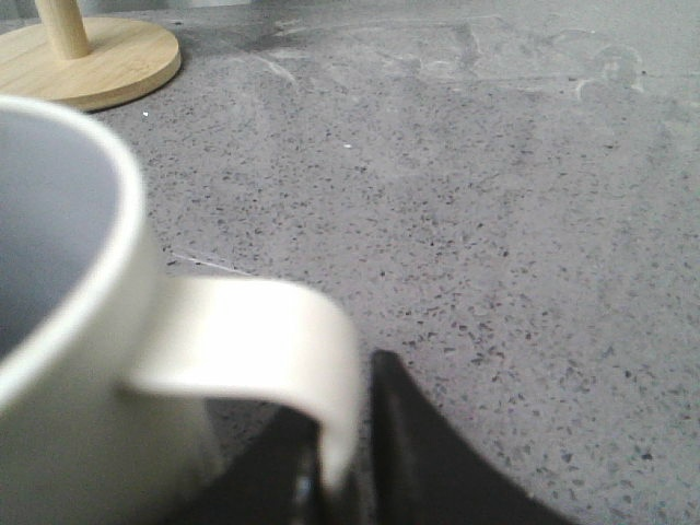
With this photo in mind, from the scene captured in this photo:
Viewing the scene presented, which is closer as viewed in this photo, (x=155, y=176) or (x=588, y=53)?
(x=155, y=176)

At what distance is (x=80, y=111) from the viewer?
29.8cm

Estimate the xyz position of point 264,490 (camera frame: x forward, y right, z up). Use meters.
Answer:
(0.068, -0.010, -0.030)

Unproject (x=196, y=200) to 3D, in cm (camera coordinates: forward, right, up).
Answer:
(23.3, -6.5, 2.1)

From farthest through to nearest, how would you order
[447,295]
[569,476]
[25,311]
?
[447,295] > [569,476] > [25,311]

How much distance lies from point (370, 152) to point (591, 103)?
5.29 inches

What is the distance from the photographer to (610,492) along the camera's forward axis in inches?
5.30

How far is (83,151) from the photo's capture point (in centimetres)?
8.4

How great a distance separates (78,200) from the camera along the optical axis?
91mm

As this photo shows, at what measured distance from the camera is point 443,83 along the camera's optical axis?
0.33m

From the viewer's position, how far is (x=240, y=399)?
0.513ft

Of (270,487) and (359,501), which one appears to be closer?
(270,487)

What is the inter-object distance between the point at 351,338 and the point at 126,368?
0.03 m

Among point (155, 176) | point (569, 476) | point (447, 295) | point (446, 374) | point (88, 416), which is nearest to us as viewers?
point (88, 416)

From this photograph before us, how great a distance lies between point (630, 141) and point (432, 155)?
0.325 ft

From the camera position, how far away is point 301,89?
12.67 inches

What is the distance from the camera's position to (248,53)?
367 mm

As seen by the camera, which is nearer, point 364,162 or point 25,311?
point 25,311

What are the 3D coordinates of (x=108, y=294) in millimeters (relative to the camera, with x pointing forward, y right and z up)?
(67, -29, -6)

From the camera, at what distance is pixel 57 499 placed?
0.07 meters

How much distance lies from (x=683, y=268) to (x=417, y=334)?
0.341 feet

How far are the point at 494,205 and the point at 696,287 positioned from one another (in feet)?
0.26

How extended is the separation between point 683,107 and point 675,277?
14.9cm
